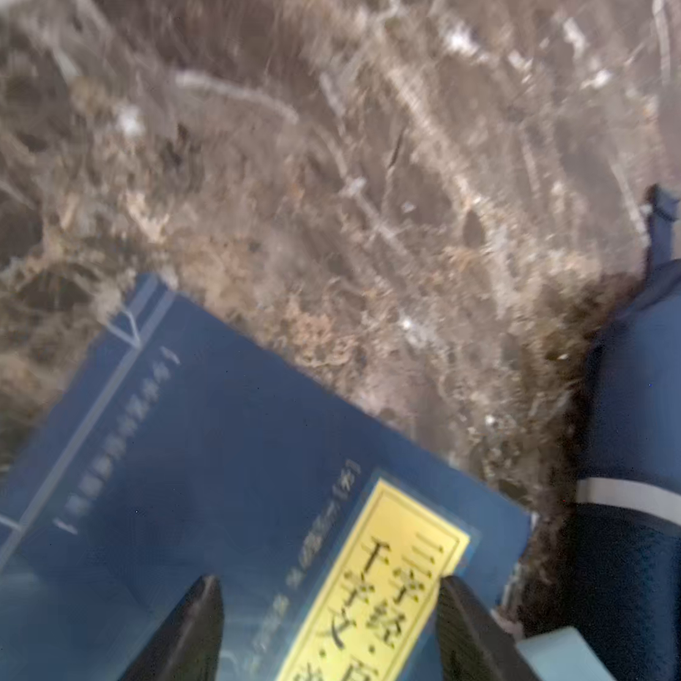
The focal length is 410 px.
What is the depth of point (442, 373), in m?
0.172
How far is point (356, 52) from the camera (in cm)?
15.7
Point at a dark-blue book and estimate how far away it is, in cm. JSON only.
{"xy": [196, 465], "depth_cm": 11.7}
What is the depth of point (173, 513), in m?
0.115
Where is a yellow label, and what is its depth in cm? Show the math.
Location: (404, 546)
Edge pixels: (313, 603), (409, 654)
Size in pixels = √((409 − 313)² + (654 − 603)²) = 109 px
Physical size ≈ 3.4 cm
Depth = focal length × physical size / size in pixels = 410 × 3.4 / 109 = 12.8 cm
